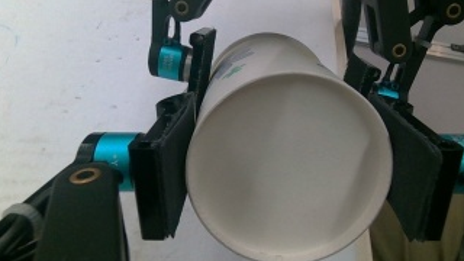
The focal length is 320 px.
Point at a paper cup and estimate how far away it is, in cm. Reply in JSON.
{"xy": [286, 163], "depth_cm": 8.2}
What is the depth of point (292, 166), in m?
0.08
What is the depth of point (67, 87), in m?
0.27
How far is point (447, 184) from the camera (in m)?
0.07
